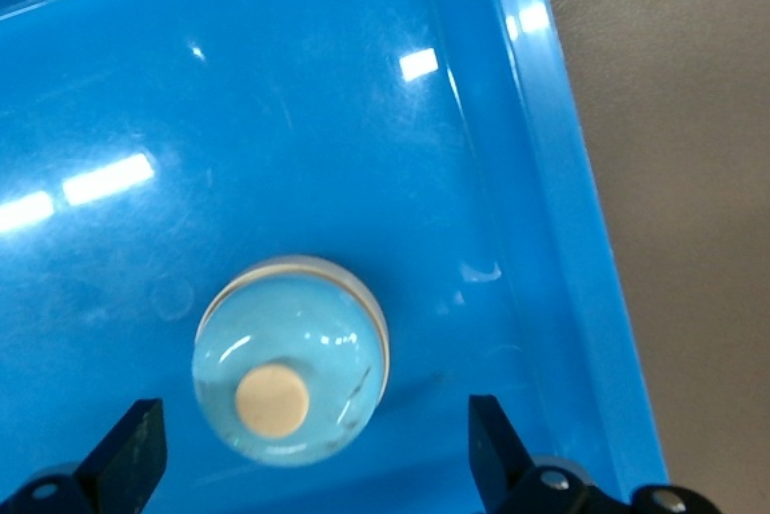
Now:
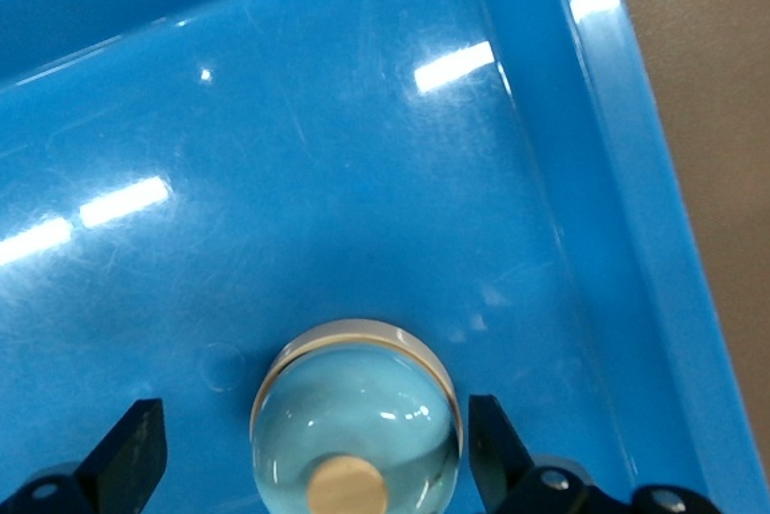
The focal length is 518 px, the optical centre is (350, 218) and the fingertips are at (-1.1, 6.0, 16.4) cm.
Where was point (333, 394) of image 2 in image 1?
[269, 315]
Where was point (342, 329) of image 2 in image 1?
[288, 261]
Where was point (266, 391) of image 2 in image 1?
[210, 313]
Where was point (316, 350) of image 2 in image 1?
[260, 277]
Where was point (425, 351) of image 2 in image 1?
[369, 299]
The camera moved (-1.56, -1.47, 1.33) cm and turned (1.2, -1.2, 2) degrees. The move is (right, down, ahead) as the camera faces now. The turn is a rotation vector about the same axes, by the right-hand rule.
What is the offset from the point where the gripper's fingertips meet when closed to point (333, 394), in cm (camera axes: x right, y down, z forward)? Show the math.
In image 1: (269, 315)
Lens distortion: small
Corrected for the turn = (269, 315) rotated by (-1.2, 1.2, -2) degrees = (283, 329)
Disparity in y = 329 - 394 = -65 px
Pixels from centre = 329 - 218 = 111 px
Depth = (focal length × move down - pixels from centre × move ahead) / disparity = (518 × (-1.47) - 111 × 1.33) / (-65) = (-761.46 - 147.63) / (-65) = -909.09 / (-65) = 14.0 cm
Right of the camera = (x - centre x) × depth / focal length = (333 - 350) × 14.0 / 518 = -0.5 cm
Down from the camera = (y - centre y) × depth / focal length = (394 - 218) × 14.0 / 518 = 4.8 cm
From the fingertips = (right, down, depth) - fingertips = (-0.5, 4.8, 14.0) - (-1.1, 6.0, 16.4) = (0.6, -1.2, -2.4) cm
Between the fingers? maybe
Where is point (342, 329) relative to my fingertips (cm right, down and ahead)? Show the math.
In image 1: (288, 261)
Lens distortion: small
Corrected for the turn = (288, 261) rotated by (-1.2, 1.2, -2) degrees = (301, 274)
Disparity in y = 274 - 329 = -55 px
Pixels from centre = 274 - 218 = 56 px
Depth = (focal length × move down - pixels from centre × move ahead) / disparity = (518 × (-1.47) - 56 × 1.33) / (-55) = (-761.46 - 74.48) / (-55) = -835.94 / (-55) = 15.2 cm
Right of the camera = (x - centre x) × depth / focal length = (342 - 350) × 15.2 / 518 = -0.2 cm
Down from the camera = (y - centre y) × depth / focal length = (329 - 218) × 15.2 / 518 = 3.3 cm
From the fingertips = (right, down, depth) - fingertips = (-0.2, 3.3, 15.2) - (-1.1, 6.0, 16.4) = (0.9, -2.7, -1.2) cm
Between the fingers? no
